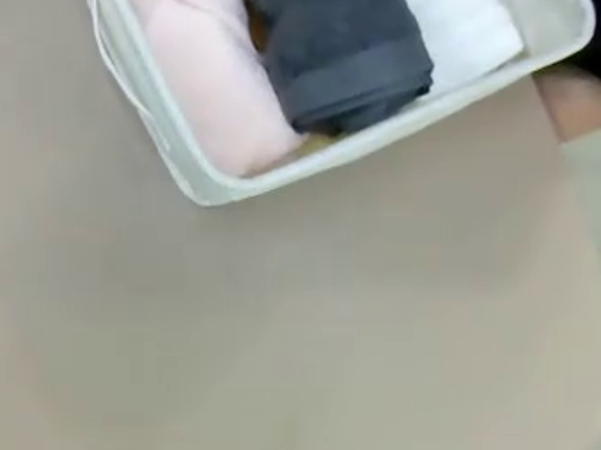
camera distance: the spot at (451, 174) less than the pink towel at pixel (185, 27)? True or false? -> false
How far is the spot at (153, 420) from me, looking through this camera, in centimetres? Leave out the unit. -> 45.2
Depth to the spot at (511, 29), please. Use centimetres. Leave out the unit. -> 43.9
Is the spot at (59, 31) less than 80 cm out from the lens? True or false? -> true
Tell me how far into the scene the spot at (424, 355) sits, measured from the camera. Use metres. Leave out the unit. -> 0.510
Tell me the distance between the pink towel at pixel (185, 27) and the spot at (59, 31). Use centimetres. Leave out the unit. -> 12.2
